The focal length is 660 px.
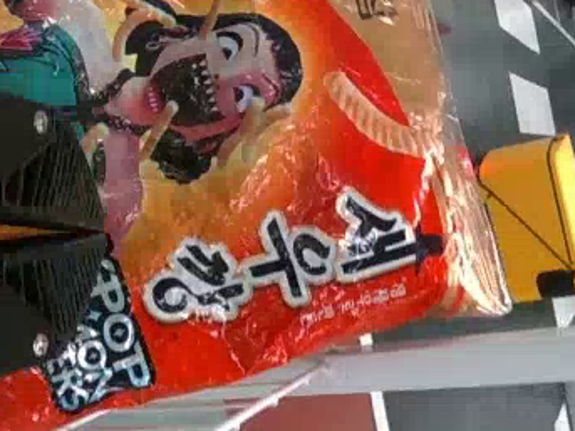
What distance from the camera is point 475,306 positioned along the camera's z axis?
0.239 m

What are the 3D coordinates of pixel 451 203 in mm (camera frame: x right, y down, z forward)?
(58, -4, 231)

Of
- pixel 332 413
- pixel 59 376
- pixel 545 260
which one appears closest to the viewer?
pixel 59 376

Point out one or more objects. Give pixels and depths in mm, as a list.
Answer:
- bag [287,135]: 215 mm

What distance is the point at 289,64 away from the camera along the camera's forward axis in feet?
0.717

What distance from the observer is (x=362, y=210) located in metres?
0.220

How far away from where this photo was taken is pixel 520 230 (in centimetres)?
296.6

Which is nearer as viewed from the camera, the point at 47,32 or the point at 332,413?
the point at 47,32

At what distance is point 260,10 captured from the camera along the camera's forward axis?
0.723 ft

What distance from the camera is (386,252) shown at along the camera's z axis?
221 mm

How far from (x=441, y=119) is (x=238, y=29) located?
0.077 meters

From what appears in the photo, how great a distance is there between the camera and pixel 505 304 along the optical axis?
0.245m

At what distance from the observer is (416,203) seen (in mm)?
225

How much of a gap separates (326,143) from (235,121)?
0.030m

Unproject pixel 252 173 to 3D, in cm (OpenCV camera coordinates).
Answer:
(-1.1, -1.3, 21.3)

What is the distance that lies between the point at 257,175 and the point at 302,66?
0.130 feet

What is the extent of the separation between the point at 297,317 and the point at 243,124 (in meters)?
0.066
